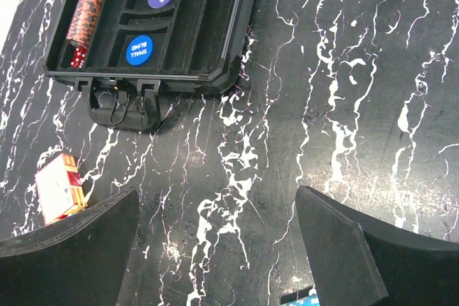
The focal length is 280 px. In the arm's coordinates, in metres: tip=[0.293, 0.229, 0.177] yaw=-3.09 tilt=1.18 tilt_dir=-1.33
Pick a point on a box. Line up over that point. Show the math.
Box: pixel (62, 201)
Going straight down, the gripper lands at: (281, 210)
Gap right in the image ≈ -0.308 m
Gap up in the image ≈ 0.023 m
Image right, in the arm's axes = (cos(yaw), sin(yaw)) = (cos(-3.09), sin(-3.09)) = (-0.999, -0.052)
Image up, in the arm's axes = (-sin(yaw), cos(yaw)) = (0.052, -0.999)
Move = gap right × image right + gap up × image up = -0.308 × (-0.999, -0.052) + 0.023 × (0.052, -0.999) = (0.309, -0.007) m
New position = tip + move = (0.293, 0.229) + (0.309, -0.007) = (0.602, 0.222) m
Distance to move = √(0.309² + (-0.007)²) = 0.309 m
Already lined up (within 0.02 m)? 0.309 ≥ 0.02, so no
